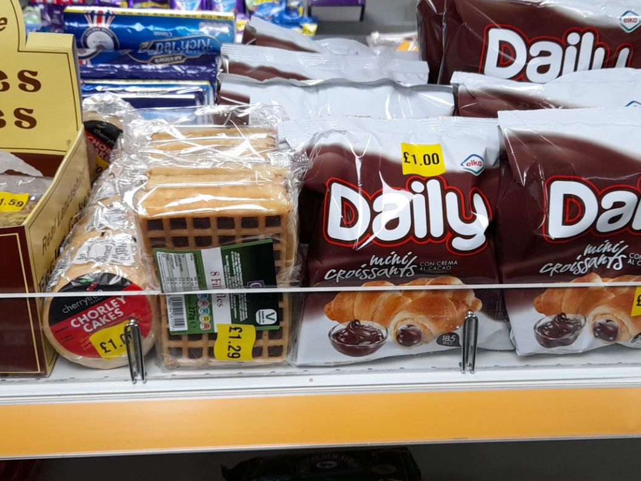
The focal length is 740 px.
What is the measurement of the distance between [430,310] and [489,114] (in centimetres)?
37

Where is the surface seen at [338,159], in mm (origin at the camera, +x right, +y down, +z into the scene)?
(23, -103, 937)

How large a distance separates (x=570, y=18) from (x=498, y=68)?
142 mm

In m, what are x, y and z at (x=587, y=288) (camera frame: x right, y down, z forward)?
(0.35, 0.06, 0.94)

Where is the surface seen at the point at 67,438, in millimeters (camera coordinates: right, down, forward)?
(-298, 234, 883)

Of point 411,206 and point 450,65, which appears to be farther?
point 450,65

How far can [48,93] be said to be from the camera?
1.06m

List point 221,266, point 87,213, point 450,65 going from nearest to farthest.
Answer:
point 221,266
point 87,213
point 450,65

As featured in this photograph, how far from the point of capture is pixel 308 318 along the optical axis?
0.92m

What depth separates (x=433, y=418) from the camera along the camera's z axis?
92 cm

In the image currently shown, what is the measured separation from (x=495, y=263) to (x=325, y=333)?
0.82 feet

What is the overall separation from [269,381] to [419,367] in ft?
0.64

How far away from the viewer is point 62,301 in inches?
34.4

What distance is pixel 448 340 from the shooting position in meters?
0.96

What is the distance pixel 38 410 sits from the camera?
0.88 m

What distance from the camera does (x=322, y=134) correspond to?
958mm

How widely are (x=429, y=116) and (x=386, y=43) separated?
1.42 m

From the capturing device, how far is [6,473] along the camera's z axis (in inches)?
44.8

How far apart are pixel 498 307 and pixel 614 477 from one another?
0.59 metres

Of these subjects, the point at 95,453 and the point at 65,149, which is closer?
the point at 95,453

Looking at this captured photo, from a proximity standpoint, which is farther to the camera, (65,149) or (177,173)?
(65,149)

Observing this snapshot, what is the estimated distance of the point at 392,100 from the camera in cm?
116

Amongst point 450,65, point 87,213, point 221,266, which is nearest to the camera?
point 221,266
